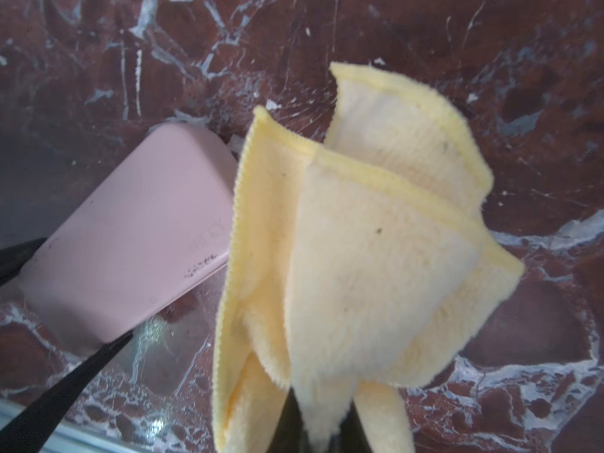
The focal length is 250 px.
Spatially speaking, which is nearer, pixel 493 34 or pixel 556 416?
pixel 493 34

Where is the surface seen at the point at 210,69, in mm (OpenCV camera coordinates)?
(-49, -79, 141)

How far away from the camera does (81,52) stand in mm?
155

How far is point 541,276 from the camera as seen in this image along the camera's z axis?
130 millimetres

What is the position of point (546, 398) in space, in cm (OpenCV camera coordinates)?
(15.1, 9.9, 14.7)

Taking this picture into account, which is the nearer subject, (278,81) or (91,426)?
(278,81)

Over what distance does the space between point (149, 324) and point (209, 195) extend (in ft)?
0.427

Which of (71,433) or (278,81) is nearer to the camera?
(278,81)

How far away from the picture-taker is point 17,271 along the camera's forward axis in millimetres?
170

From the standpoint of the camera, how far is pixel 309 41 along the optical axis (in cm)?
12.6

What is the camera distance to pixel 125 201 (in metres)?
0.139

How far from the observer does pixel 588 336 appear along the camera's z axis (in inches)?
5.20

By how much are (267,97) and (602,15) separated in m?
0.149

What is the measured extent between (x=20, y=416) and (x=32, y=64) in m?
0.183

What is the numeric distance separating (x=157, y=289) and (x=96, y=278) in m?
0.039

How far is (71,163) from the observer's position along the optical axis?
17.7 cm

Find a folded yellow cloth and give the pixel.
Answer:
[354,255]

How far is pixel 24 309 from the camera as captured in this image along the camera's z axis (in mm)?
228
